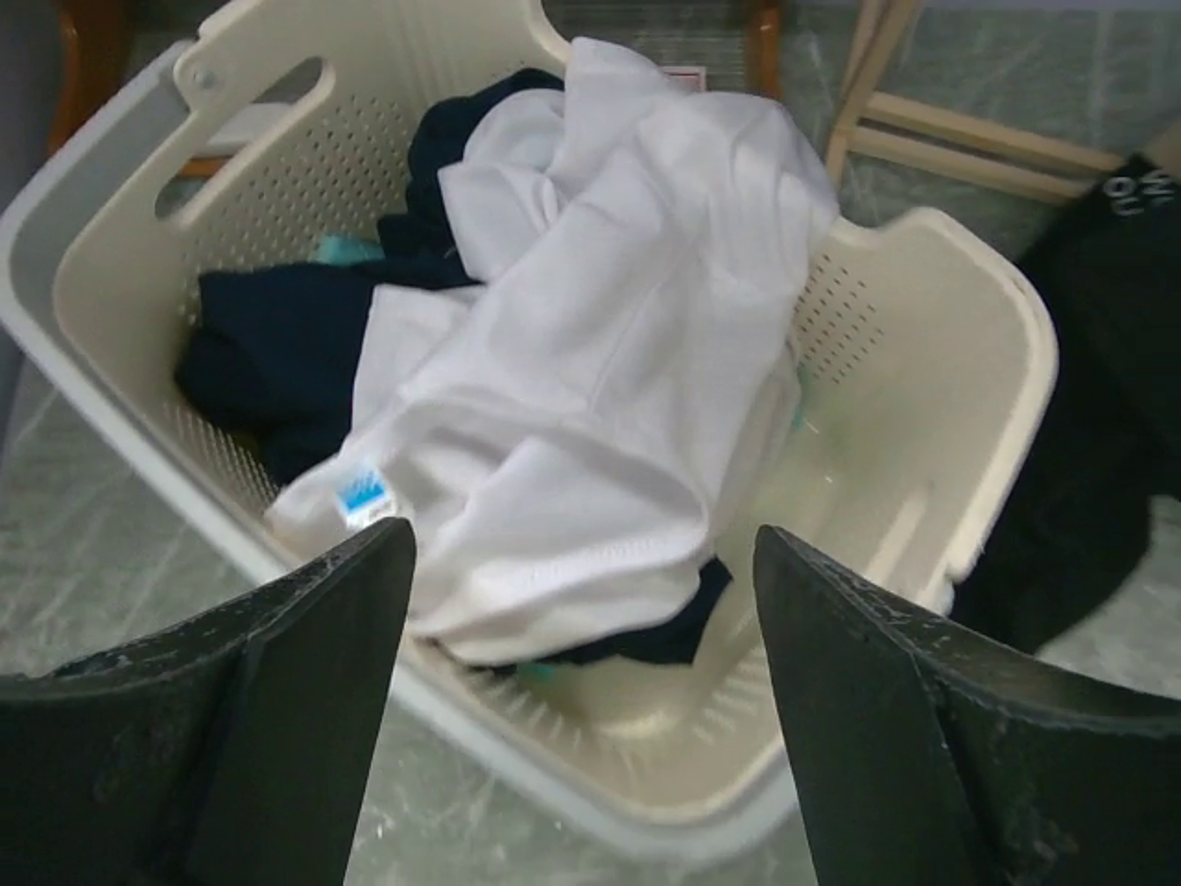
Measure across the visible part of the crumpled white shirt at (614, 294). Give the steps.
Physical size ≈ 28.4 cm
Edges: (443, 645), (713, 92)
Apparent size = sqrt((713 - 443)^2 + (645 - 92)^2) = 615 px
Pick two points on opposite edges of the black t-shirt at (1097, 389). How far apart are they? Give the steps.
Physical size ≈ 29.8 cm
Edges: (1049, 644), (1143, 150)
Apparent size = sqrt((1143 - 1049)^2 + (644 - 150)^2) = 503 px
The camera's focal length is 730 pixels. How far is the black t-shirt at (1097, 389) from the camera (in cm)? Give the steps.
Distance = focal length * physical size / apparent size = 730 * 29.8 / 503 = 43.2 cm
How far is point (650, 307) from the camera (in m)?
0.325
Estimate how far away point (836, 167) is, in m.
0.503
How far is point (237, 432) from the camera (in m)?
0.363
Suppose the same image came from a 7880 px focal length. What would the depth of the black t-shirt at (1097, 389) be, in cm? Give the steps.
Distance = focal length * physical size / apparent size = 7880 * 29.8 / 503 = 466.8 cm
